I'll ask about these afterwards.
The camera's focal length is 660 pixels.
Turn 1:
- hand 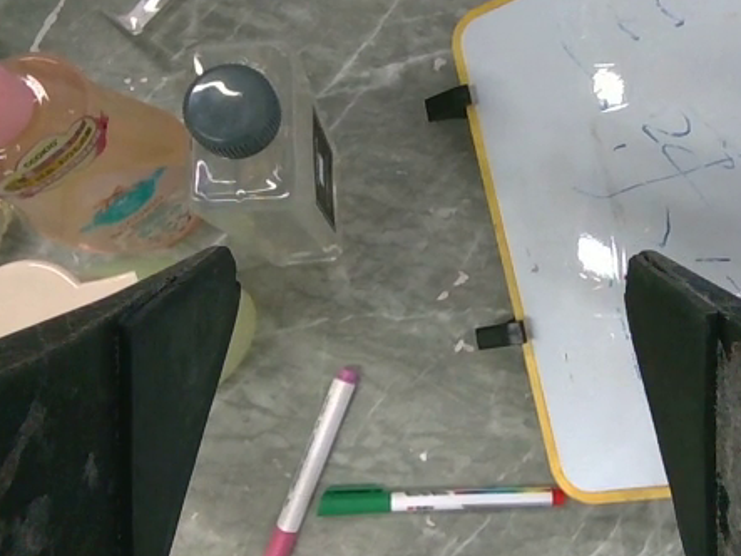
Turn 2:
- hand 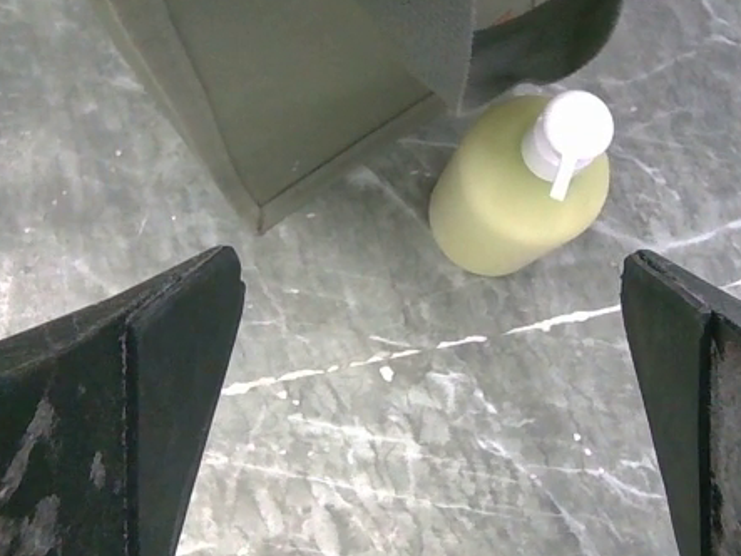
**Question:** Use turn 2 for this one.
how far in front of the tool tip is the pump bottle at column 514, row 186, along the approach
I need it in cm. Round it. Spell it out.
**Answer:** eleven centimetres

